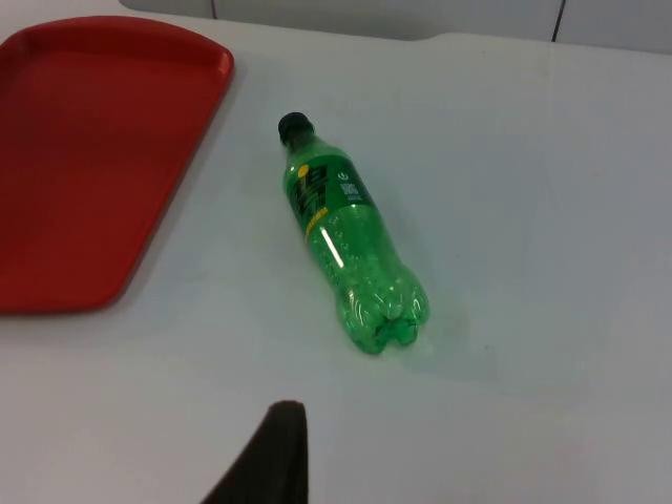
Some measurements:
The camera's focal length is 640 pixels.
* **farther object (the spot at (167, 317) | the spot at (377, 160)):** the spot at (377, 160)
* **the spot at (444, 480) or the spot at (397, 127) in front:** the spot at (444, 480)
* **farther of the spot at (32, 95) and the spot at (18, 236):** the spot at (32, 95)
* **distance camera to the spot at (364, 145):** 23.9 inches
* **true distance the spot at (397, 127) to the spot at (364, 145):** 1.7 inches
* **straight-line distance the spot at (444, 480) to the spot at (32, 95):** 21.7 inches
